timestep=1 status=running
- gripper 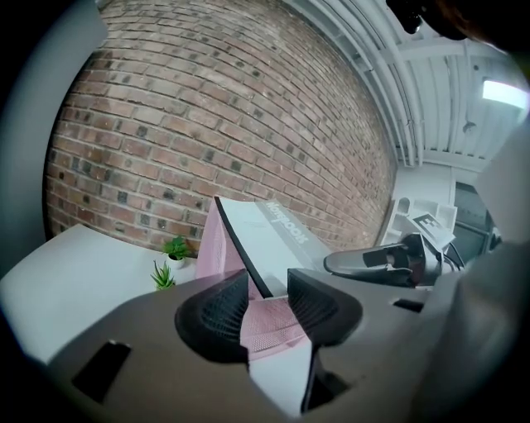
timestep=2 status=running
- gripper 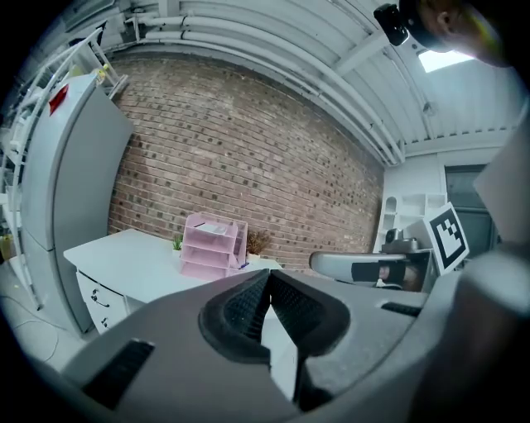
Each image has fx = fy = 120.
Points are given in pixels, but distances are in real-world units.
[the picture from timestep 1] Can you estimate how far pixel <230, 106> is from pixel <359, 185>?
1.094 meters
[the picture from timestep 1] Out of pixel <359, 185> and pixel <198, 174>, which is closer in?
Pixel <198, 174>
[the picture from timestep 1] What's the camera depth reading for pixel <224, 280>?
0.075 meters
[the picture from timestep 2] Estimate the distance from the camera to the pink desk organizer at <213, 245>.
0.523 meters
